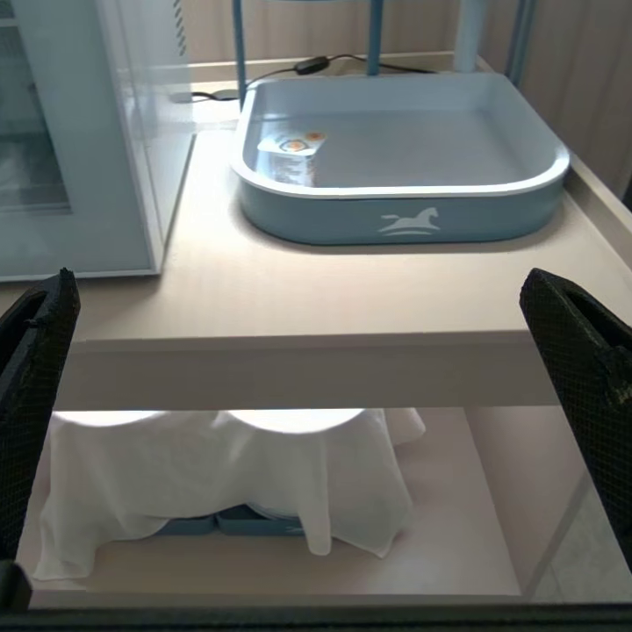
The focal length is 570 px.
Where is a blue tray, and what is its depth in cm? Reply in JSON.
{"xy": [405, 210], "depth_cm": 53.5}
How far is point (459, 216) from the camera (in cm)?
53.7
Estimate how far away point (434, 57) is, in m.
0.933
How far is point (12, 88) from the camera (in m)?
0.421
